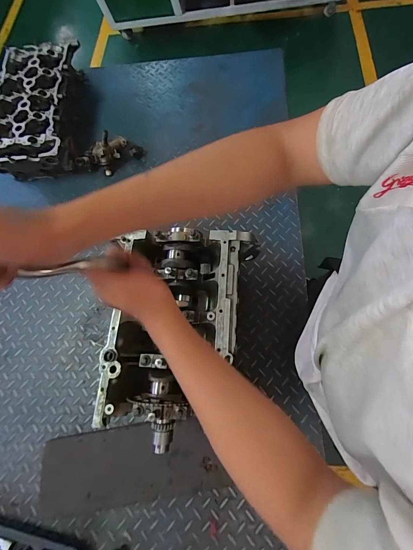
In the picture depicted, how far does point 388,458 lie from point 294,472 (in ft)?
0.365

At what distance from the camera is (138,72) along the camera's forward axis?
1.096 m

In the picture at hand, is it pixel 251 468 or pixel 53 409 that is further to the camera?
pixel 53 409

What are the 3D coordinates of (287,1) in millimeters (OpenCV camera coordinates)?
(609, -2092, 1836)

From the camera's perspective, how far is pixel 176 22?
6.633ft

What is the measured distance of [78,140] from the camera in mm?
1008

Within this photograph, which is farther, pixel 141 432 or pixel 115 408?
pixel 141 432

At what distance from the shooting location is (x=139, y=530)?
0.769 metres

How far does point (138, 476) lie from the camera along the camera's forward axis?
75.0 centimetres

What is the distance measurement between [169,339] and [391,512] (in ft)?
0.760

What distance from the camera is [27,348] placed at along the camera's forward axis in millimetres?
914

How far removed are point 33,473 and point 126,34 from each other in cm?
268.1

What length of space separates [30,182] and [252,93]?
0.876 meters

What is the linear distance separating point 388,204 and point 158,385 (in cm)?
47.4

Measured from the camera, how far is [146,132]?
1002 mm

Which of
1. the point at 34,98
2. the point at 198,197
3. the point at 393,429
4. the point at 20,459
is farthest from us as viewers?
the point at 34,98

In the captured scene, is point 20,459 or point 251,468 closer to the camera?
point 251,468

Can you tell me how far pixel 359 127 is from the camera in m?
0.225

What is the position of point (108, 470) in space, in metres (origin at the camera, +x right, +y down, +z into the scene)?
(-0.204, 0.414, 0.770)

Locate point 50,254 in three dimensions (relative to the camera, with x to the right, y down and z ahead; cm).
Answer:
(-12.2, -2.2, 25.3)

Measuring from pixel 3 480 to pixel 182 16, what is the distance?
2736 mm

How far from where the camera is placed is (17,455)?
871 millimetres

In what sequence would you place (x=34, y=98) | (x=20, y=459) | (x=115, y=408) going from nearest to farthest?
(x=115, y=408), (x=20, y=459), (x=34, y=98)
